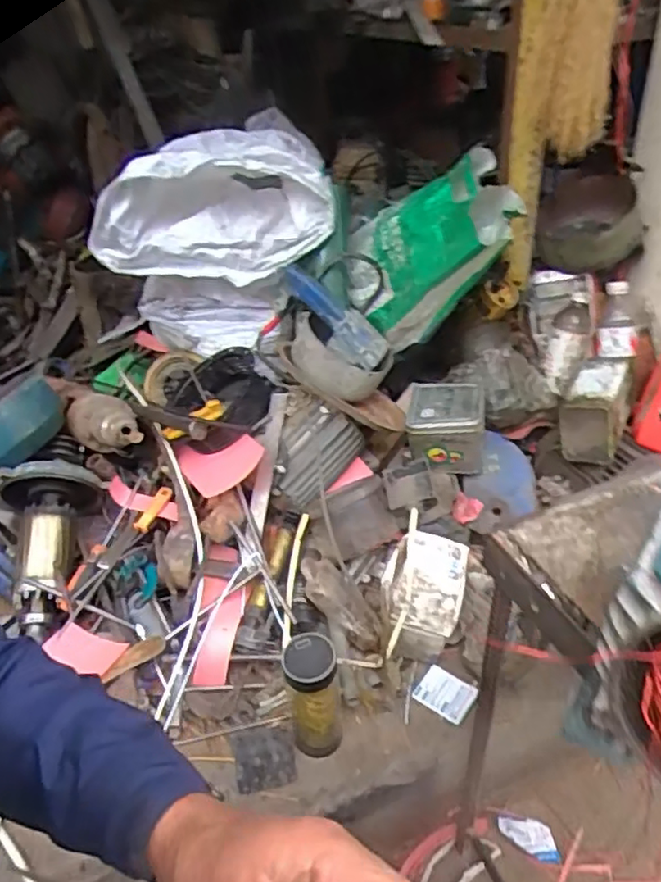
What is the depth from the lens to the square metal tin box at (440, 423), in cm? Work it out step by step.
Opposite edges: (446, 383), (447, 472)
Physical size across the line of sight ≈ 14.5 cm
Size in the image = √((447 − 446)² + (472 − 383)²) = 89 px
Focal length ≈ 630 px
Distance from the camera = focal length × physical size ÷ size in the image = 630 × 14.5 ÷ 89 = 102.6 cm
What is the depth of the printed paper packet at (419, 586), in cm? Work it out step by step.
Opposite edges: (440, 535), (409, 630)
Physical size across the line of sight ≈ 14.2 cm
Size in the image = √((440 − 409)² + (630 − 535)²) = 100 px
Distance from the camera = focal length × physical size ÷ size in the image = 630 × 14.2 ÷ 100 = 89.5 cm
